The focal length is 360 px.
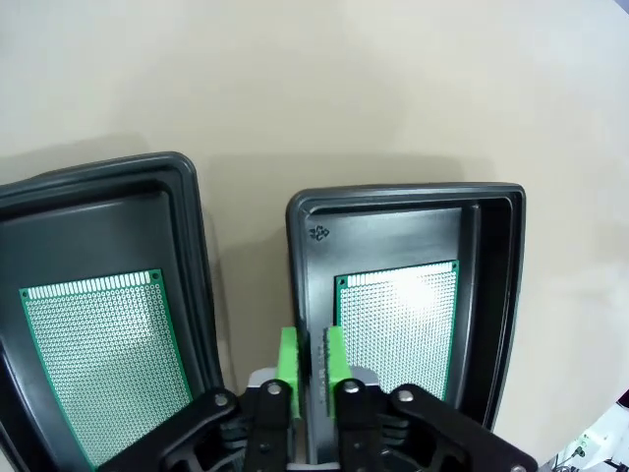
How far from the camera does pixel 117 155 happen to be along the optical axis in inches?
5.53

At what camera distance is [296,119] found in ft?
0.538

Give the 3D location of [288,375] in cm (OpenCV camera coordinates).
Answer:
(-0.9, 4.6, 11.4)

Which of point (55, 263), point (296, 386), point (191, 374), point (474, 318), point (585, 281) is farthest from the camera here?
point (585, 281)

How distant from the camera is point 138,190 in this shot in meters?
0.136

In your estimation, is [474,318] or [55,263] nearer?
[55,263]

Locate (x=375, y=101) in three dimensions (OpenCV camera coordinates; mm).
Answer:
(32, -73, 175)

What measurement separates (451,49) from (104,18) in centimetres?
19.6

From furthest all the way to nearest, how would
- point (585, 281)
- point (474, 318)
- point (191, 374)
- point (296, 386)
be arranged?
point (585, 281) > point (474, 318) > point (191, 374) > point (296, 386)

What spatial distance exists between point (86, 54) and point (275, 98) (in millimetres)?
98

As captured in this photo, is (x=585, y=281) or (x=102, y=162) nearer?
(x=102, y=162)

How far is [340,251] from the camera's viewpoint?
16.0 centimetres

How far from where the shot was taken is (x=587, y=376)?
30.3cm

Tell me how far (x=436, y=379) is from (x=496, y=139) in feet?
0.514

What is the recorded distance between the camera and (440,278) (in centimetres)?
17.9

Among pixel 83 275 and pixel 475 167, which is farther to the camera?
pixel 475 167

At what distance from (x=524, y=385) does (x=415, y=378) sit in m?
0.154

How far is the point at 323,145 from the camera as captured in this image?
0.558ft

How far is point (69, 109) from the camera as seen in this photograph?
129 mm

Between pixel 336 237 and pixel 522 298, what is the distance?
0.172 m

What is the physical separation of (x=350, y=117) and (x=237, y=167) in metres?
0.063

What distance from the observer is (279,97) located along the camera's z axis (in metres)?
0.160

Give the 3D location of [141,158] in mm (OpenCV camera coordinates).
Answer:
(-65, -30, 118)
